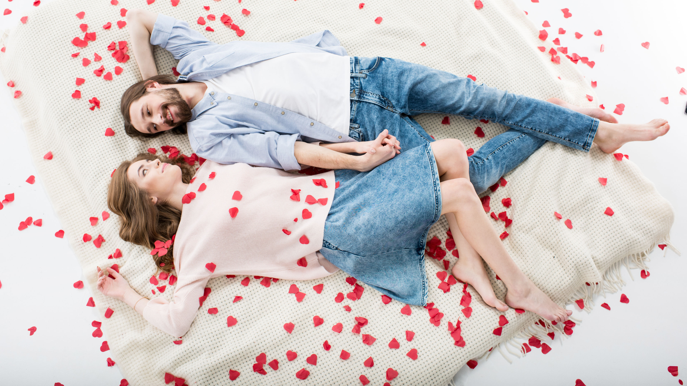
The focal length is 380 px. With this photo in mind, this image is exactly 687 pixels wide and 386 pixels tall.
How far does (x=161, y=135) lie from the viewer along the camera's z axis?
195cm

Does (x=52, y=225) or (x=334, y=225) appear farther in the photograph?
(x=52, y=225)

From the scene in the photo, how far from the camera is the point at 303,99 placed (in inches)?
69.5

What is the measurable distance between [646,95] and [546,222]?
3.47 ft

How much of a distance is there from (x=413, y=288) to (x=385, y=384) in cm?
40

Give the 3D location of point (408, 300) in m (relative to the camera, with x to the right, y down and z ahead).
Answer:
(0.28, 0.46, 1.66)

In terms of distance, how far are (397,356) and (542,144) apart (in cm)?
121

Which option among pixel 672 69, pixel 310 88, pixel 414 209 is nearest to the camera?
pixel 414 209

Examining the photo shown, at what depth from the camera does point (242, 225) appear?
1598 mm

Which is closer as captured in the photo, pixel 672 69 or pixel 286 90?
pixel 286 90

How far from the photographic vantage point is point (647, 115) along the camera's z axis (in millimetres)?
2068

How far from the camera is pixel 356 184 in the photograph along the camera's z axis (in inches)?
65.5

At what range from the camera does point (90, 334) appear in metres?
1.76

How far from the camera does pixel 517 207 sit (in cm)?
180

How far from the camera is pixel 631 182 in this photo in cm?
181

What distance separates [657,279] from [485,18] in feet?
5.13

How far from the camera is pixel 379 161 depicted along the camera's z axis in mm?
1665

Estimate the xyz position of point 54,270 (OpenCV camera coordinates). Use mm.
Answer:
(-1378, 369, 1835)

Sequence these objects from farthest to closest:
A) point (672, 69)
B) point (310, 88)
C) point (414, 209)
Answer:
point (672, 69) > point (310, 88) > point (414, 209)

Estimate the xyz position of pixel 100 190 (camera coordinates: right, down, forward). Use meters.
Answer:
(-1.16, -0.01, 1.84)

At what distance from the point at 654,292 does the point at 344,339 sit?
1.43 m

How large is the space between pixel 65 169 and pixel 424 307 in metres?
1.86
